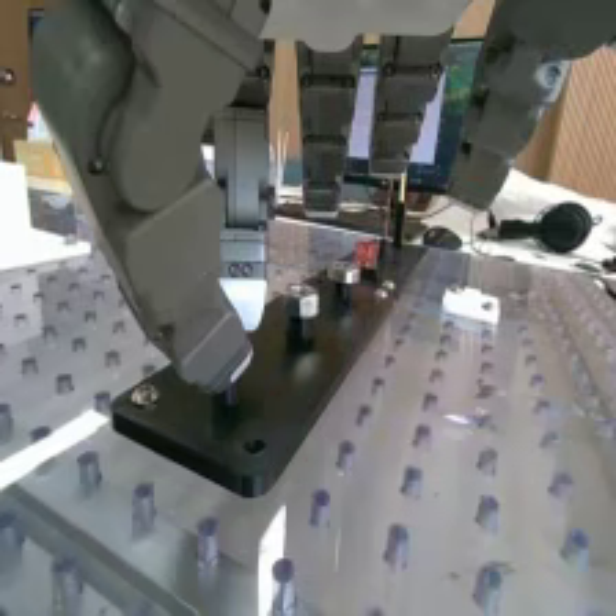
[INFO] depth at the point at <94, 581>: 9.1 centimeters
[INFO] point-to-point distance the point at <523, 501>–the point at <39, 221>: 53.3 centimeters
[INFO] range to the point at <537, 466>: 14.0 centimeters
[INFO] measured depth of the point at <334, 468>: 13.1 centimeters
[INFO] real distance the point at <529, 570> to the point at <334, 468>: 6.0 centimeters
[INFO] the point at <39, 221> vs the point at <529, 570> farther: the point at <39, 221>
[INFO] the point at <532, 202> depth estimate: 101.8 centimeters
